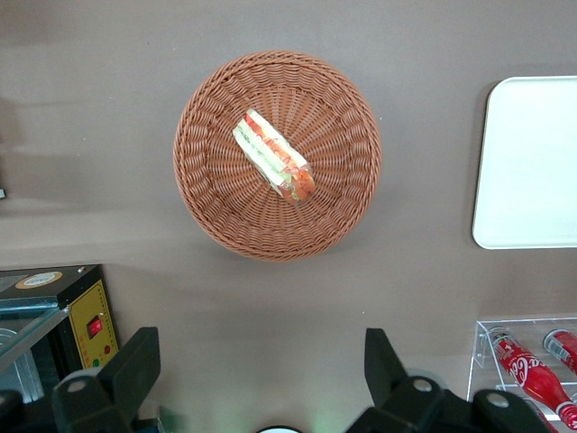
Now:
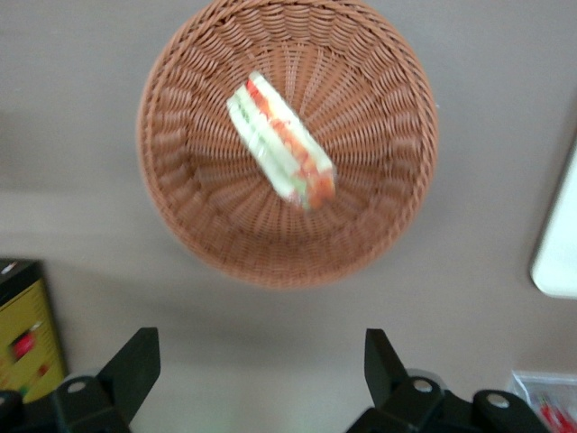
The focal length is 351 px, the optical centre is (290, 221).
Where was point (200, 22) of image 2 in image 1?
[212, 81]
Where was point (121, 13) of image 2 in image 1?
[155, 80]
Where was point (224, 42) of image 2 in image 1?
[227, 92]
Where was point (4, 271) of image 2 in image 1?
[78, 271]
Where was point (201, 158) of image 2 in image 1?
[217, 173]
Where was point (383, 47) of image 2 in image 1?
[334, 84]
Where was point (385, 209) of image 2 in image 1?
[352, 195]
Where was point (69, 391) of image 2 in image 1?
on the gripper
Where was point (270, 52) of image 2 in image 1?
[259, 95]
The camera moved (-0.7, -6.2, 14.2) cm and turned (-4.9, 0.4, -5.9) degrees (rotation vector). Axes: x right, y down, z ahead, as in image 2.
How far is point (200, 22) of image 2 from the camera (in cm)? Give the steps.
Same point in image 1: (212, 81)
Lens distortion: small
Corrected for the turn = (212, 81) rotated by (4.9, -0.4, 5.9) degrees = (223, 37)
Shift in x = 223 - 200 = 23 px
Pixels from centre = 223 - 290 = -67 px
Depth = (focal length * move right - pixels from centre * move ahead) / shift = (351 * (-0.7) - (-67) * 14.2) / 23 = (-245.7 - (-951.4)) / 23 = 705.7 / 23 = 30.7 cm
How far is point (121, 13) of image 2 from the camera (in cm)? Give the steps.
Same point in image 1: (155, 80)
Lens distortion: small
Corrected for the turn = (155, 80) rotated by (4.9, -0.4, 5.9) degrees = (164, 29)
Shift in x = 164 - 121 = 43 px
Pixels from centre = 164 - 290 = -126 px
Depth = (focal length * move right - pixels from centre * move ahead) / shift = (351 * (-0.7) - (-126) * 14.2) / 43 = (-245.7 - (-1789.2)) / 43 = 1543.5 / 43 = 35.9 cm
